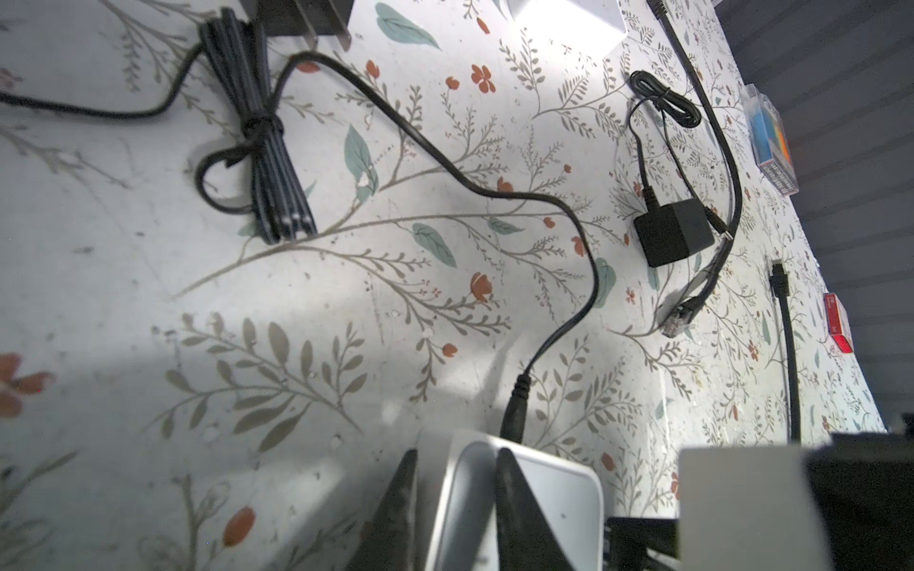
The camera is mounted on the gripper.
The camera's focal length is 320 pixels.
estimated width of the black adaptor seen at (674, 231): 1.4 in
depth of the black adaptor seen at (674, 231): 8.1 in
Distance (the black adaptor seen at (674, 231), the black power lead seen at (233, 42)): 9.3 in
